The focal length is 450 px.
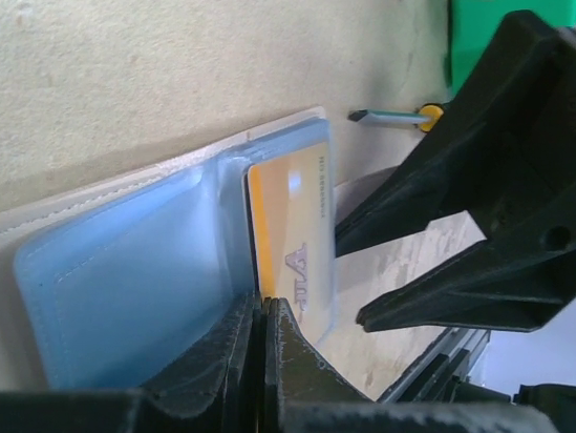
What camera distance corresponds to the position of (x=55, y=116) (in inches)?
4.08

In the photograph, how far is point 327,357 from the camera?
0.245 meters

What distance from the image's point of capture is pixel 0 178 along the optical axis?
0.313ft

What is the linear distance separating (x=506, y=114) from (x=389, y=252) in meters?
0.135

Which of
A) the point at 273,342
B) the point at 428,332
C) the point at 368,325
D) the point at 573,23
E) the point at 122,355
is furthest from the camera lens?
the point at 428,332

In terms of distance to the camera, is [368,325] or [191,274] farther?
[368,325]

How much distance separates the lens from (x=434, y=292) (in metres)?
0.172

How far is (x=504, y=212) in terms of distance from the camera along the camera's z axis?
20.8 cm

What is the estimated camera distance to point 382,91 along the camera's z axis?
0.840 feet

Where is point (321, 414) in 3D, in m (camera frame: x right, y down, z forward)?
(0.002, 0.014, 0.032)

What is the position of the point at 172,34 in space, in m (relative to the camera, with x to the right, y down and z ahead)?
(-0.033, -0.052, 0.129)

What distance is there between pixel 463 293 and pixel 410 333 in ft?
0.686

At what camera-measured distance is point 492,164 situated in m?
0.208

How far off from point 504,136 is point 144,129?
0.151 metres

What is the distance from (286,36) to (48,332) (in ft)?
0.431

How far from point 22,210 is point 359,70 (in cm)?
17.6

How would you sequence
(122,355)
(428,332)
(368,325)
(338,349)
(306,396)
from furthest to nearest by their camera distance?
1. (428,332)
2. (338,349)
3. (368,325)
4. (122,355)
5. (306,396)

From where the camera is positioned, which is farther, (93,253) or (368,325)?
(368,325)

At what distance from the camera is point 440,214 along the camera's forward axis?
22.5 cm

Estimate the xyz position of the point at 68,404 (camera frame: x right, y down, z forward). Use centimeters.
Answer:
(-1.6, 1.4, 3.2)

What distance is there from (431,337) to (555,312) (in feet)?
0.870

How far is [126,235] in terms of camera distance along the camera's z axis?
0.391ft

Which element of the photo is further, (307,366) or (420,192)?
(420,192)
